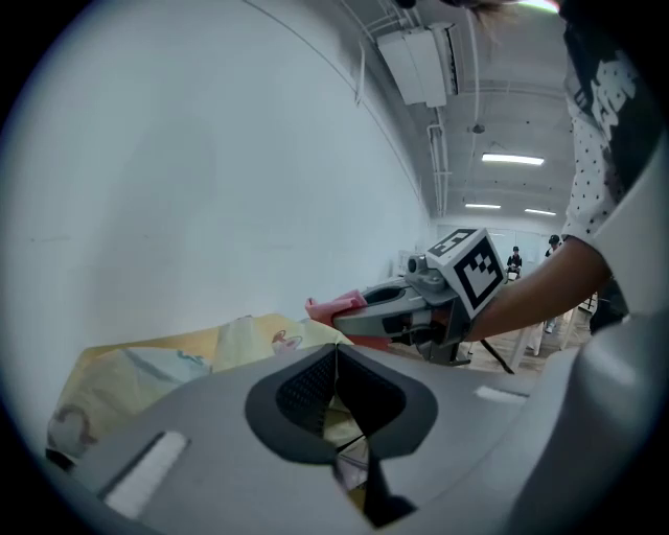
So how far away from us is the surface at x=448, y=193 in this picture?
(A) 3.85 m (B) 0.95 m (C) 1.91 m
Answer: A
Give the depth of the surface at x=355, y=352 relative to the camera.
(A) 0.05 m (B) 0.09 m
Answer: B
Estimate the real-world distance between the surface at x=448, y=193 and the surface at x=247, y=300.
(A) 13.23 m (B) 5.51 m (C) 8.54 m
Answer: B
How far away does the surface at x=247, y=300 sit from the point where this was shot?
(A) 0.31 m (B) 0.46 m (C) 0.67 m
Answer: B
